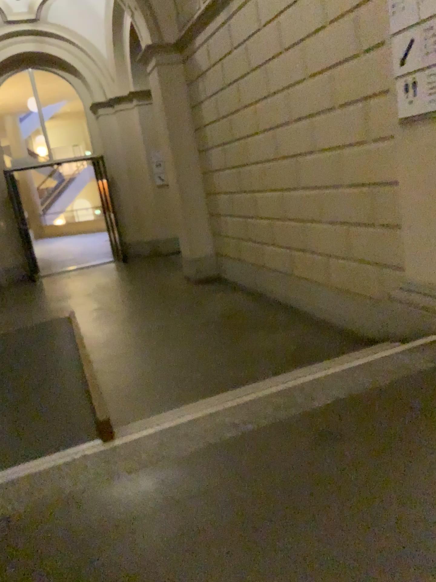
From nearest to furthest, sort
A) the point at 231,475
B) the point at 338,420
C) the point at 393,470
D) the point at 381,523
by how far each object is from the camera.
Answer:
1. the point at 381,523
2. the point at 393,470
3. the point at 231,475
4. the point at 338,420

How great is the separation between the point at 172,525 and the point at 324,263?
2.97 meters

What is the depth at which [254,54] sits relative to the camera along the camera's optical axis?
4.44 m

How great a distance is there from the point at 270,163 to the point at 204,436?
321 cm

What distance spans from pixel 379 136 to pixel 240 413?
6.54 ft

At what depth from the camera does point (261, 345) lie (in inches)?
160

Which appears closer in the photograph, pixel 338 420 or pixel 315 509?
pixel 315 509

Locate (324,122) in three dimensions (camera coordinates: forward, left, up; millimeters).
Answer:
(3643, -805, 1207)

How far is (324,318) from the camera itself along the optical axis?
4336mm

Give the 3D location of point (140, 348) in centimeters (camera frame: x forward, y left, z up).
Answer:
(447, 70, -58)

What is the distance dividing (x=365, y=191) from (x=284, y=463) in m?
2.21

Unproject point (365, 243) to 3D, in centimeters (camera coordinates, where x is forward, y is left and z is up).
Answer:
(353, -108, 30)

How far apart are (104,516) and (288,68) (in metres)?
3.54

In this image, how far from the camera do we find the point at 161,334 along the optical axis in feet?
15.6

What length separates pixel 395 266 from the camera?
10.6ft

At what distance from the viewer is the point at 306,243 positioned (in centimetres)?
439

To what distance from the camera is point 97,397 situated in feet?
9.22

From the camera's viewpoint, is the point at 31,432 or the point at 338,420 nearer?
the point at 338,420

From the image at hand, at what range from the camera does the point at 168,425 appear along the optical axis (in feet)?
7.29

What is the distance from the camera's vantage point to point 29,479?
1.98 meters

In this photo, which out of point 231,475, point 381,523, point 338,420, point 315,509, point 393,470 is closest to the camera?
point 381,523

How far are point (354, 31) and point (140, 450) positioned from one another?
280 centimetres

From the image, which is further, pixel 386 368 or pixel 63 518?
pixel 386 368
